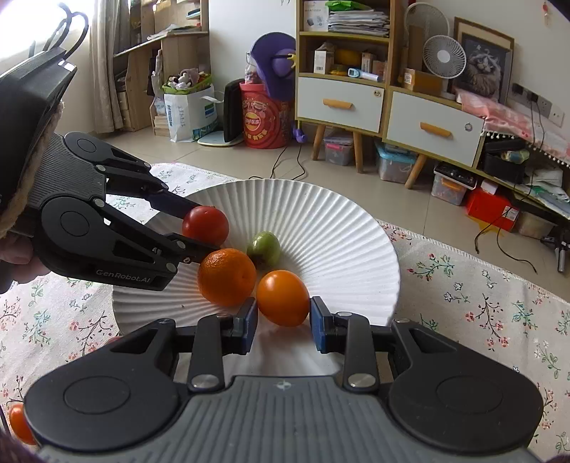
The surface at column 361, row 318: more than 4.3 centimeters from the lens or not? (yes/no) Yes.
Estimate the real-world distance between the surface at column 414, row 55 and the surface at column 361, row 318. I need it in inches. Looks like 42.6 inches.
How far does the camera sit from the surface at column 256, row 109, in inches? Somewhere near 45.0 inches.
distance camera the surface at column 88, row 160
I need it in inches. 5.6 inches from the camera.
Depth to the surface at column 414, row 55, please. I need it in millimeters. Estimated at 728 millimeters.
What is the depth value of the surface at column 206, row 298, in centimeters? Its depth is about 17.6 centimeters.
